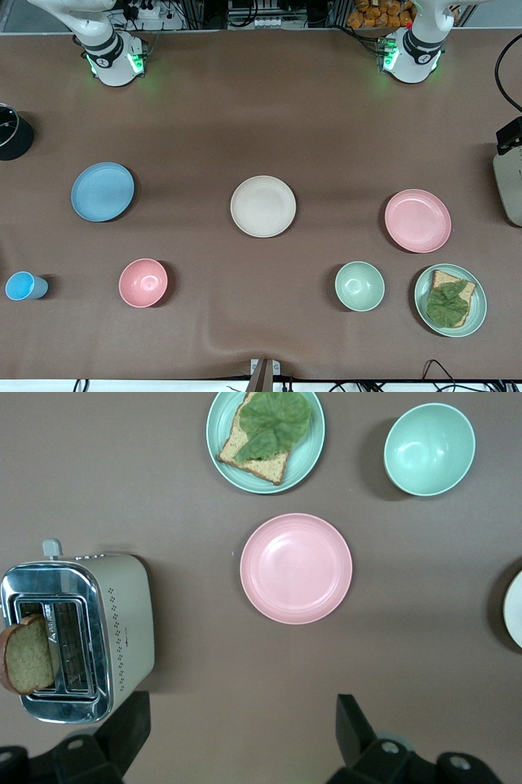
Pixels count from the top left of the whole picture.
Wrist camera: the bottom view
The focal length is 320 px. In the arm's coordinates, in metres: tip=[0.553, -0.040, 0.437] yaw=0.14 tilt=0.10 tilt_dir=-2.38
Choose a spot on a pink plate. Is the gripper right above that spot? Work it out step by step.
Pink plate: pixel (296, 569)
Going straight down, the gripper lands at: (277, 590)
Offset right in the image ≈ 0.036 m
Offset up in the image ≈ 0.038 m
Image right, in the arm's axes = (cos(yaw), sin(yaw)) = (cos(0.14), sin(0.14)) = (0.990, 0.140)
Image up, in the arm's axes = (-sin(yaw), cos(yaw)) = (-0.140, 0.990)
Move = offset right * image right + offset up * image up = 0.036 * (0.990, 0.140) + 0.038 * (-0.140, 0.990) = (0.030, 0.043) m
Target = tip + move = (0.553, -0.040) + (0.030, 0.043) = (0.583, 0.003) m
Length of the move = sqrt(0.030^2 + 0.043^2) = 0.052 m
Lined up (within 0.02 m)? 0.052 >= 0.02, so no
